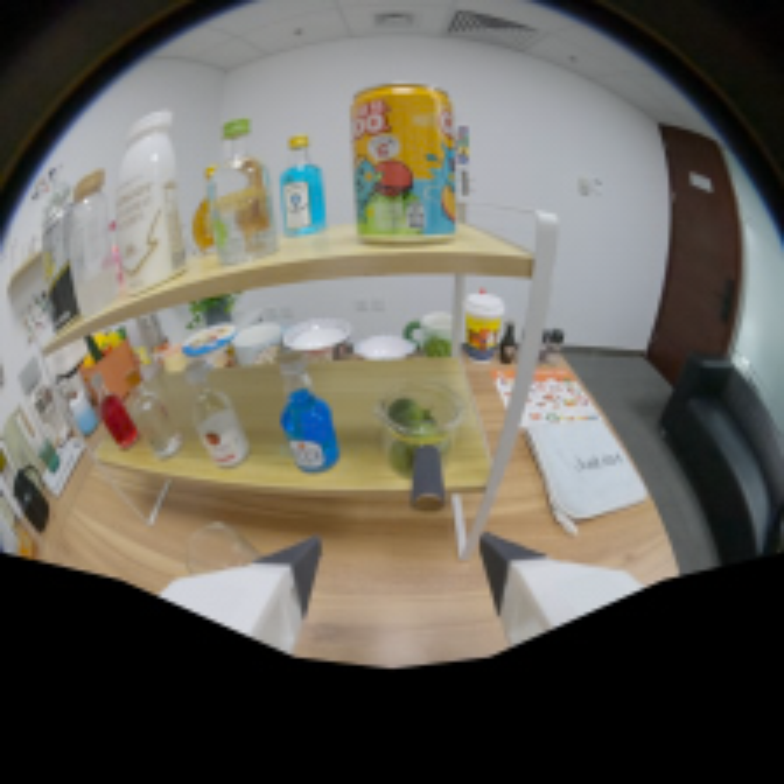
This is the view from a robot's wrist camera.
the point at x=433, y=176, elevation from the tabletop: 367 millimetres.
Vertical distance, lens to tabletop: 355 millimetres.
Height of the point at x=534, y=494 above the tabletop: 0 millimetres.
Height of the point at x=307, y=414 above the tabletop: 218 millimetres.
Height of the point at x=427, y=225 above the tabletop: 341 millimetres.
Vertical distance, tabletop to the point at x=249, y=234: 346 millimetres.
